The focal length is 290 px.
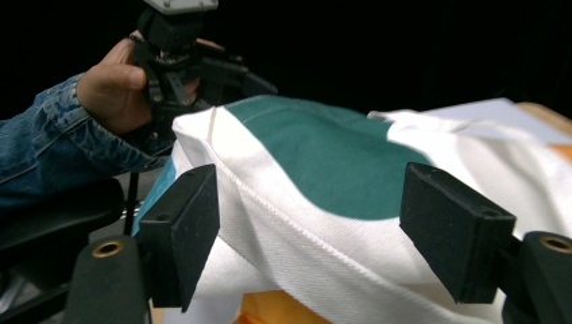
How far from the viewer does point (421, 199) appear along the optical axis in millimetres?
88

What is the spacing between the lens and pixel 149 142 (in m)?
0.32

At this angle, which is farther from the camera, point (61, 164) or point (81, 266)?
point (61, 164)

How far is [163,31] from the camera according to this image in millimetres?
250

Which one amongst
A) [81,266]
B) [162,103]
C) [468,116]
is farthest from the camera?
[468,116]

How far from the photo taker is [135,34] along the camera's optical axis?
26.4cm

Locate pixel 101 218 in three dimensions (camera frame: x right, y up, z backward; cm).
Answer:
(-21.1, -6.4, -33.4)

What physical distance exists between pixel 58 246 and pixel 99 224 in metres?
0.05

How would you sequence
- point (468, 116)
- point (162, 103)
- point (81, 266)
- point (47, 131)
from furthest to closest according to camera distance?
1. point (468, 116)
2. point (47, 131)
3. point (162, 103)
4. point (81, 266)

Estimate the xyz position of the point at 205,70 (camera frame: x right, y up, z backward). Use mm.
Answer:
(-78, 89, -287)

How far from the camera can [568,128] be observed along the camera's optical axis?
374 millimetres

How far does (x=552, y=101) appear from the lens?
121.6cm

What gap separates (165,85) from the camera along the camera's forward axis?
24.1 centimetres

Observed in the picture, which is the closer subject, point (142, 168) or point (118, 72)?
point (118, 72)

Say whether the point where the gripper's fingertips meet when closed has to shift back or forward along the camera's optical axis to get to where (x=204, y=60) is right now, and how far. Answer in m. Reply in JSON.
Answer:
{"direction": "forward", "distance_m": 0.171}

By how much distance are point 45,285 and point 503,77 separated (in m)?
1.66

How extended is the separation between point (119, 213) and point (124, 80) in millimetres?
176

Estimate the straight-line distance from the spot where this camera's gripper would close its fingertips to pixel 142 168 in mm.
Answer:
275

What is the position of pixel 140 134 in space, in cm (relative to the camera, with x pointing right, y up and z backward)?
(-15.7, 3.0, -31.8)

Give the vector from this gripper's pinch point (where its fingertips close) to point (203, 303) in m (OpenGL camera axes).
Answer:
(-0.077, -0.111, -0.130)

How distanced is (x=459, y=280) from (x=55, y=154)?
0.36 m

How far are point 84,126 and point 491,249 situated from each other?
13.09 inches

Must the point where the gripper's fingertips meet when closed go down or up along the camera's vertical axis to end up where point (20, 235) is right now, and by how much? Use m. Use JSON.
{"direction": "down", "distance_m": 0.072}

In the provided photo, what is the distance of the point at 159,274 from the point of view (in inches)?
2.63

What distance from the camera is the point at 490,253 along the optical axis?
0.222ft

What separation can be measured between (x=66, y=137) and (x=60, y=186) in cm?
7.0

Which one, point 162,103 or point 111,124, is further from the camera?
point 111,124
